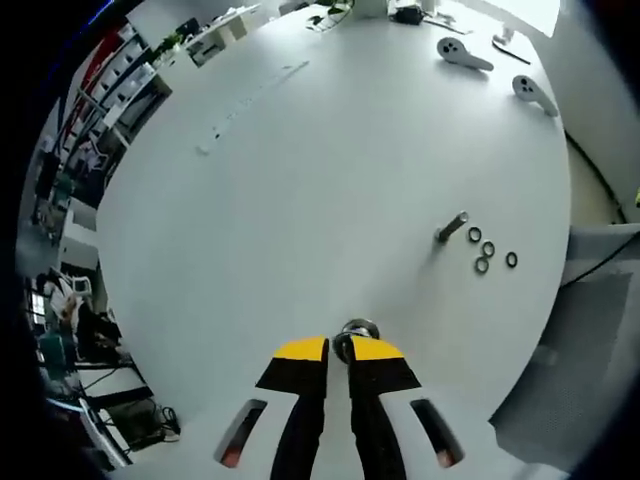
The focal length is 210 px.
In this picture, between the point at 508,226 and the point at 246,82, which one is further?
the point at 246,82

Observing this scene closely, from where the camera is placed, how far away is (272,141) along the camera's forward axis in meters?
0.270

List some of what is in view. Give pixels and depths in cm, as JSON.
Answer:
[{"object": "stud", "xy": [451, 228], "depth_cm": 16.4}, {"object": "white table", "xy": [300, 210], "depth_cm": 23.4}]

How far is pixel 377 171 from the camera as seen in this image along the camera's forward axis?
0.230m

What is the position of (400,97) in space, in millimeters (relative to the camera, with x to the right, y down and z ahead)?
(101, -225, 257)

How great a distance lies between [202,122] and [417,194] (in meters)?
0.439

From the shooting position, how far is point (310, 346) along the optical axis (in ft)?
0.310

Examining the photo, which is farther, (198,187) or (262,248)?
(198,187)

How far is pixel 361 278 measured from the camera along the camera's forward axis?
206 millimetres

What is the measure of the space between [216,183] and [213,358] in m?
0.245

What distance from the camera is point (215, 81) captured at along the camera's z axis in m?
0.389

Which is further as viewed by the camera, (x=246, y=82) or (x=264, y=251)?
(x=246, y=82)

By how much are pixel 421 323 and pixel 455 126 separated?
0.862 feet

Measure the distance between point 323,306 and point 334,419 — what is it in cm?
13.4

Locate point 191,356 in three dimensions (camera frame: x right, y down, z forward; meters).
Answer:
(-0.199, 0.157, 0.215)

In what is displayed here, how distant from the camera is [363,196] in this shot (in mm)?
226

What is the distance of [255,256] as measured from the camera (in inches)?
9.07

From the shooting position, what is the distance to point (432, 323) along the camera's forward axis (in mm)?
183
